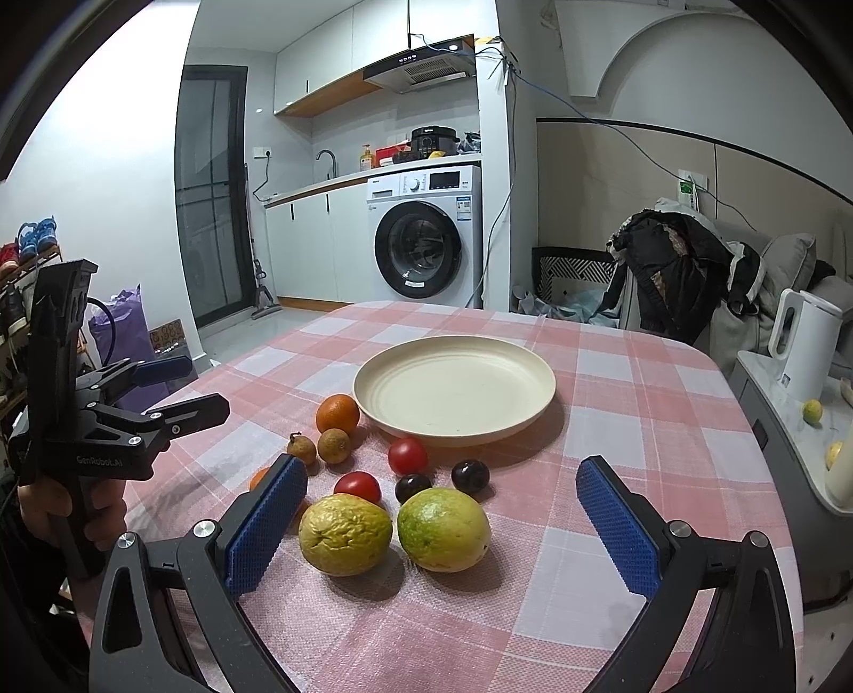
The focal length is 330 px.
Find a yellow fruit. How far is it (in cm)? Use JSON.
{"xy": [333, 446], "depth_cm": 23.5}
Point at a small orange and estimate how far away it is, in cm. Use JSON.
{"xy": [339, 410], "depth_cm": 26.4}
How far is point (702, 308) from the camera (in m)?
0.795
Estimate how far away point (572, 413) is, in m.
0.293
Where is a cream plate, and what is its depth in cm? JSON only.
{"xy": [463, 391], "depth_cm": 33.3}
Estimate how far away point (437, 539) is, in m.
0.141
